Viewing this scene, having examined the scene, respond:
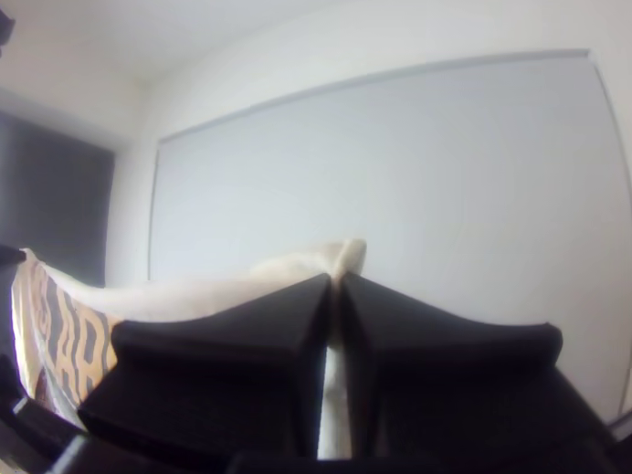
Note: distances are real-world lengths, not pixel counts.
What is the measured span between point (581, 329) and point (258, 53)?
1509 mm

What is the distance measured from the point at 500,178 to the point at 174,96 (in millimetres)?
1520

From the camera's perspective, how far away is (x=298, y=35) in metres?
1.058

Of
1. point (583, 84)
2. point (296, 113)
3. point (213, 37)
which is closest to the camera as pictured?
point (583, 84)

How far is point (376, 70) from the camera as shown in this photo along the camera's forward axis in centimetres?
89.0

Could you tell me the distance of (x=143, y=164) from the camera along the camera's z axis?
1.473 metres

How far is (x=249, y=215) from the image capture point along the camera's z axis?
3.535 feet

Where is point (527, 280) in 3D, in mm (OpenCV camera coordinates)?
(534, 129, 667)

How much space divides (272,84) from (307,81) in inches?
6.21

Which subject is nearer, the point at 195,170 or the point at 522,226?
the point at 522,226

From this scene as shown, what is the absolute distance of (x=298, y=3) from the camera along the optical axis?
1004 mm

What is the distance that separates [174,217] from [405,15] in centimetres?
123.0

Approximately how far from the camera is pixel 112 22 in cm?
100.7

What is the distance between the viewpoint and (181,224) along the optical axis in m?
1.257

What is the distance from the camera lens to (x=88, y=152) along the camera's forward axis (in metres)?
1.530

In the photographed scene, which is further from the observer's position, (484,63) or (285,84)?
(285,84)

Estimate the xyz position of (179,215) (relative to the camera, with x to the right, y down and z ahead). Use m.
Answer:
(-0.593, -0.082, 1.271)

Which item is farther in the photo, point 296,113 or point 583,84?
point 296,113

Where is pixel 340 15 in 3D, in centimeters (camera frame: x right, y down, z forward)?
(8.0, -83.6, 97.7)

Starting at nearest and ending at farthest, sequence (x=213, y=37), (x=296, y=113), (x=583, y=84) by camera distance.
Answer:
(x=583, y=84)
(x=296, y=113)
(x=213, y=37)

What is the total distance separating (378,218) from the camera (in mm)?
864

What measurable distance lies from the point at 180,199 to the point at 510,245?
1249mm

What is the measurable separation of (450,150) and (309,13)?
0.847 m
